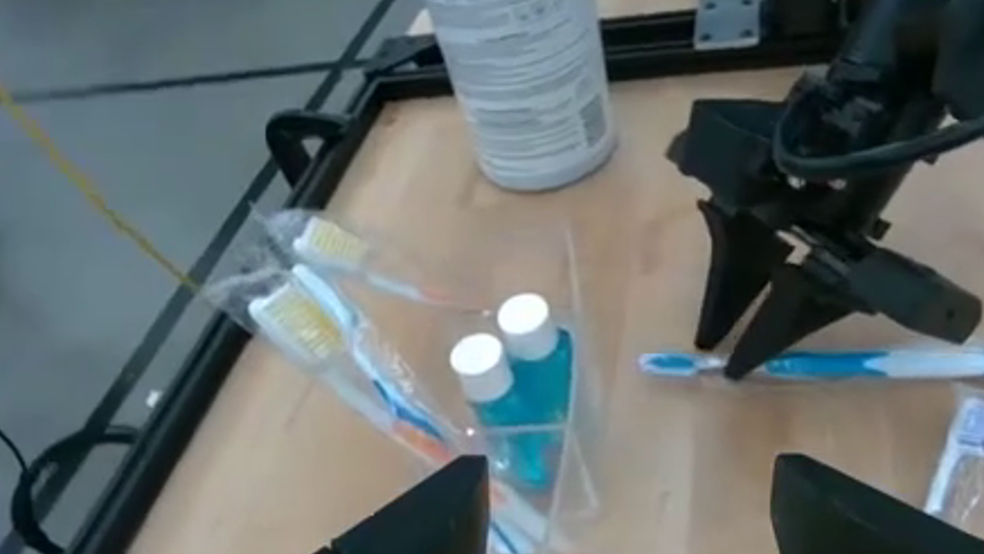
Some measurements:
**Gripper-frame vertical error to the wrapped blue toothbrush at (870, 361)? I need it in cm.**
7.4 centimetres down

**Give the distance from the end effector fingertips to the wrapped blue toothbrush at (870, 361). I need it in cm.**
29.5 centimetres

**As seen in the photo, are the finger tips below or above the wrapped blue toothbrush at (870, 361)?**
below

